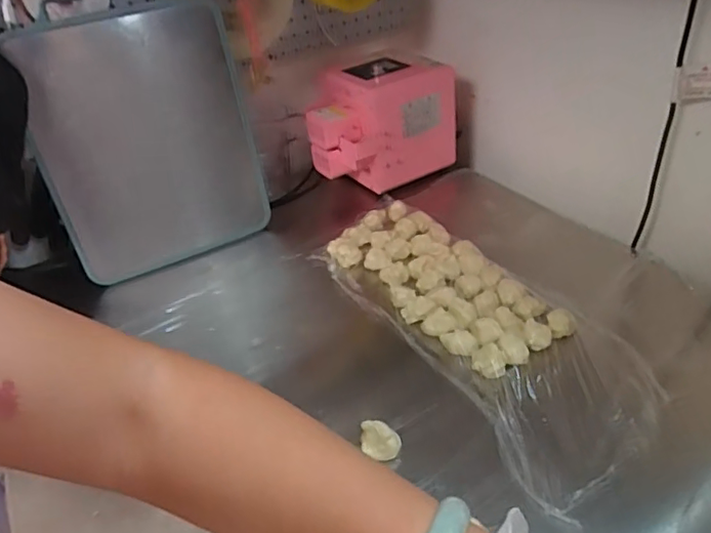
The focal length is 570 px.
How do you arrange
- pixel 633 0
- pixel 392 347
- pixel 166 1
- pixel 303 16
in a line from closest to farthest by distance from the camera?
1. pixel 166 1
2. pixel 633 0
3. pixel 303 16
4. pixel 392 347

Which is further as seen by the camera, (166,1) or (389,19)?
(389,19)

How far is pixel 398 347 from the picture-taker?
1295 mm

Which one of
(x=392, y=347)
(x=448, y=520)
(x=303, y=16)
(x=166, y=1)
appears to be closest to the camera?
(x=448, y=520)

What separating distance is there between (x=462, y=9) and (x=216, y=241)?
568mm

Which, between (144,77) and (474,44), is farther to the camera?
(474,44)

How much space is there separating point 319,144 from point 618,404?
60.2 cm

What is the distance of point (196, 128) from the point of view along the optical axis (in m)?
0.82

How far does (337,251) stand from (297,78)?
372 mm

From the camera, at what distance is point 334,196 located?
3.350ft

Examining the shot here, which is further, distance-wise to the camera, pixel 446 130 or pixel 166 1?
pixel 446 130

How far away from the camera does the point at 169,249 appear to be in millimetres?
878

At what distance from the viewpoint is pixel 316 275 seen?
0.83 metres

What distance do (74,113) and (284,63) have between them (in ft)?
1.19

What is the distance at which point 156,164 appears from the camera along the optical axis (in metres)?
0.82

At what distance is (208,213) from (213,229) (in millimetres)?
27

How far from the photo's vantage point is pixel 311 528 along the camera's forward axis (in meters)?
0.26

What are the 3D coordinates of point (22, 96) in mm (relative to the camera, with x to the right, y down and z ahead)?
(-403, -205, 691)

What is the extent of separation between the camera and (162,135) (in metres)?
0.81

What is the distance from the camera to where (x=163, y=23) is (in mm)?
744

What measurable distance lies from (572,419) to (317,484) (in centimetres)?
39.4

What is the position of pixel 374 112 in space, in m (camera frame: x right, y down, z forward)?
(0.030, -0.241, 0.895)

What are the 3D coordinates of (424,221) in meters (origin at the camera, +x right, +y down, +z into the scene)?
(0.105, -0.067, 0.865)
